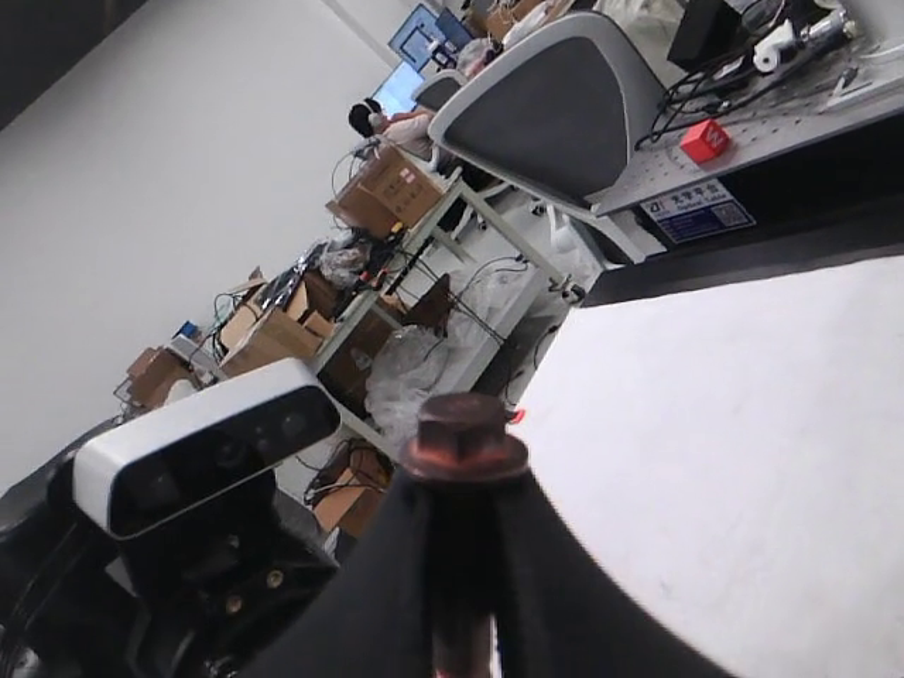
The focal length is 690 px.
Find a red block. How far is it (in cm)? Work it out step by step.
Pixel: (708, 140)
Endpoints: (691, 127), (718, 154)
Apparent size = √((718 − 691)² + (154 − 127)²) = 38 px
True size ≈ 4.1 cm
Depth = focal length × true size / apparent size = 690 × 4.1 / 38 = 74.4 cm
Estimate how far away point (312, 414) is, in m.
0.214
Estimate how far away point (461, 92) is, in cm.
124.1
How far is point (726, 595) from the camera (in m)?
0.410
